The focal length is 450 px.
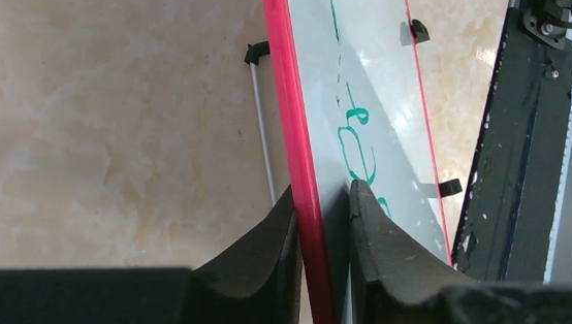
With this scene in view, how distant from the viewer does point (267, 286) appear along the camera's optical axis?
0.072 m

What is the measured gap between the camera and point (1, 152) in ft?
0.980

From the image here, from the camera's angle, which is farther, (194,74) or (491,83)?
(491,83)

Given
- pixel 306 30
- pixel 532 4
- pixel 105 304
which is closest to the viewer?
pixel 105 304

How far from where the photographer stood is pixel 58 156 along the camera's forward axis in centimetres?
31.0

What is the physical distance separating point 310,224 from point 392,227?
2.2cm

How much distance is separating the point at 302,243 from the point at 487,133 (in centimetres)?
39.2

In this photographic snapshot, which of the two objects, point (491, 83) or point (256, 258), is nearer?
point (256, 258)

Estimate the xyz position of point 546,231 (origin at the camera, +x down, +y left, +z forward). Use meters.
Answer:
(0.076, -0.280, 0.459)

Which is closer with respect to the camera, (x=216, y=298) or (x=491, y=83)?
(x=216, y=298)

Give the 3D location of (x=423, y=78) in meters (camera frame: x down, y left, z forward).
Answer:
(-0.082, -0.136, 0.427)

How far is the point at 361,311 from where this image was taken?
8.4cm

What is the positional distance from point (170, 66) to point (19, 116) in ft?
0.338

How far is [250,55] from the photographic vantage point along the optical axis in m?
0.359

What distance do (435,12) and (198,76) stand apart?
25.4cm

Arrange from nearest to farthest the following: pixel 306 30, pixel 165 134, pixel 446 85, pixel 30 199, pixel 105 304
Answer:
pixel 105 304 < pixel 306 30 < pixel 30 199 < pixel 165 134 < pixel 446 85

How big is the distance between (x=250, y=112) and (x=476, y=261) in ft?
0.864

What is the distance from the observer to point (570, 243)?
0.472 metres

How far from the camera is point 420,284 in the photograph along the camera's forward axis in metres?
0.073

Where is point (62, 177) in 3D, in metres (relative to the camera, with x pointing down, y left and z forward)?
(0.010, 0.147, 0.309)

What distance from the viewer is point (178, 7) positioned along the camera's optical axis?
0.345 meters

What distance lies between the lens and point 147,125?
330 millimetres

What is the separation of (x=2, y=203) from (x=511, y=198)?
44.1 centimetres
